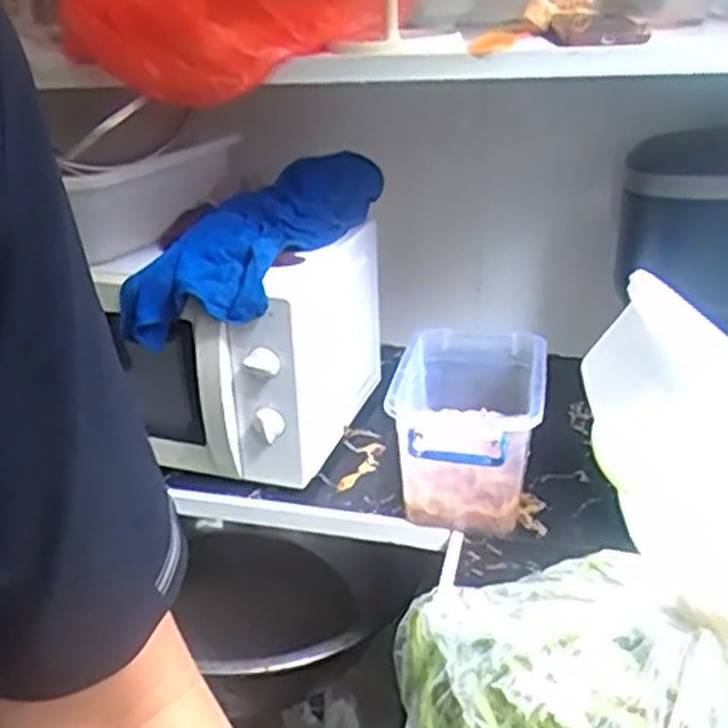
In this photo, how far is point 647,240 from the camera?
32.07 inches

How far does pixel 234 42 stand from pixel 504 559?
0.524 metres

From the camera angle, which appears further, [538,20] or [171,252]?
[171,252]

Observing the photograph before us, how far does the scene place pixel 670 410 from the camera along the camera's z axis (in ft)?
2.277

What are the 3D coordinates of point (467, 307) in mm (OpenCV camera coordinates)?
(138, -75, 1164)

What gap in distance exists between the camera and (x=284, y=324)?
0.820 m

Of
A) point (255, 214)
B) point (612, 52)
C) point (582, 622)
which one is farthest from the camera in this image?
point (255, 214)

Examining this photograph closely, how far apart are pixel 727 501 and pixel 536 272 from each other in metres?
0.415

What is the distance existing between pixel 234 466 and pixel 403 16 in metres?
0.476

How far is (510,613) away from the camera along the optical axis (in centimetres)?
63.2

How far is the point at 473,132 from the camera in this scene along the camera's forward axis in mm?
836

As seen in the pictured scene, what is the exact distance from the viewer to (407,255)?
1.169 metres

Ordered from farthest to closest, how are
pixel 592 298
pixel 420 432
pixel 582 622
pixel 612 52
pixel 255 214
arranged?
pixel 592 298
pixel 255 214
pixel 420 432
pixel 582 622
pixel 612 52

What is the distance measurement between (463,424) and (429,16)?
365 mm

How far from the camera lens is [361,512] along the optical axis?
89.5cm

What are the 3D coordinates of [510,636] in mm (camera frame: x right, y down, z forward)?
(104, 195, 625)

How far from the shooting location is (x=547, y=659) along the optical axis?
60.9 centimetres

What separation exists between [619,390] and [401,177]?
0.424 meters

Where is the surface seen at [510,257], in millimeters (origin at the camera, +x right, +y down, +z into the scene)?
(173, -127, 1031)

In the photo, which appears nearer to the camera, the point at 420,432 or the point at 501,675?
the point at 501,675

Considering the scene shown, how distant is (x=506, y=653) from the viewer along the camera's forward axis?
617 mm

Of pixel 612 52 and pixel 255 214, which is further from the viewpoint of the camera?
pixel 255 214

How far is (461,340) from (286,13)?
397 millimetres
